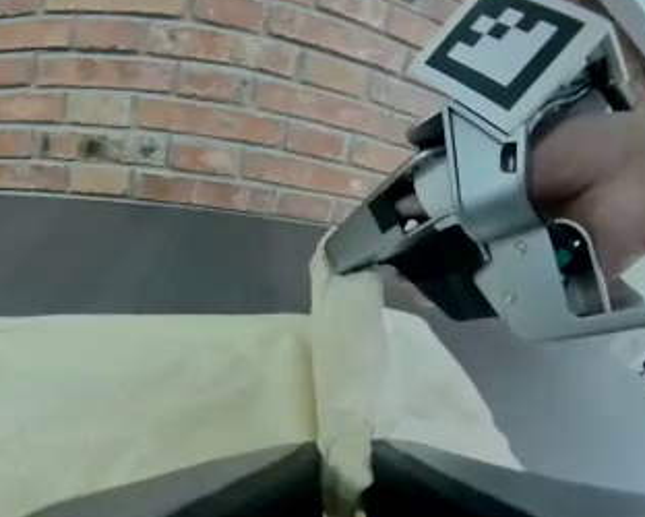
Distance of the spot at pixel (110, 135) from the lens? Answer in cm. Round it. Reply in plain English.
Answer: From where the picture was taken, the spot at pixel (110, 135) is about 45 centimeters away.
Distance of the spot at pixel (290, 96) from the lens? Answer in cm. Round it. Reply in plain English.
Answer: From where the picture was taken, the spot at pixel (290, 96) is about 49 centimeters away.
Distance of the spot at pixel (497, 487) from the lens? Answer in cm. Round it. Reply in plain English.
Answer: From where the picture was taken, the spot at pixel (497, 487) is about 5 centimeters away.
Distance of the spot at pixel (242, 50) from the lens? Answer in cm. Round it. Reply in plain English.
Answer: From where the picture was taken, the spot at pixel (242, 50) is about 44 centimeters away.
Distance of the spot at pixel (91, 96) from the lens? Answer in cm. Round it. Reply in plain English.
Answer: From where the picture was taken, the spot at pixel (91, 96) is about 42 centimeters away.
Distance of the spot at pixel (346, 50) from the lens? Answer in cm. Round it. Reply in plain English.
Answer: From where the picture was taken, the spot at pixel (346, 50) is about 48 centimeters away.
